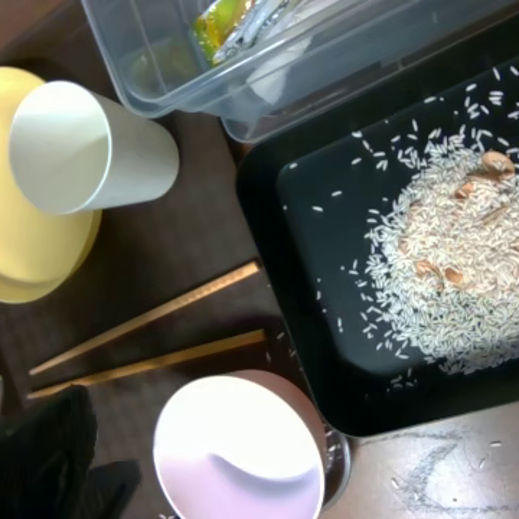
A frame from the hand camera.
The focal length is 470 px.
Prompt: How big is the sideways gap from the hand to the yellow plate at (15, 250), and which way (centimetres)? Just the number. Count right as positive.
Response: -25.9

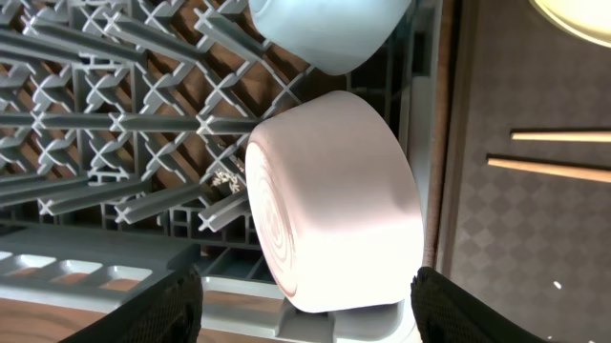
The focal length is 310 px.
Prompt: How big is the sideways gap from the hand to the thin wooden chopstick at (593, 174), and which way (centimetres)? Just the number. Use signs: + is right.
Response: 19.5

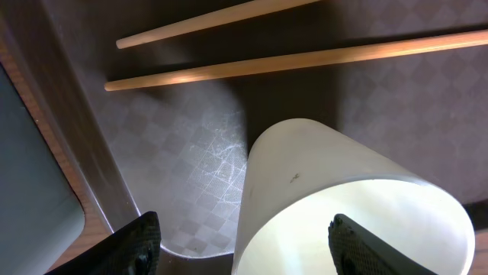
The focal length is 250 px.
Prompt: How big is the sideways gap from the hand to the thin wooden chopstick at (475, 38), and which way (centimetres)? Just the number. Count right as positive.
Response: 12.6

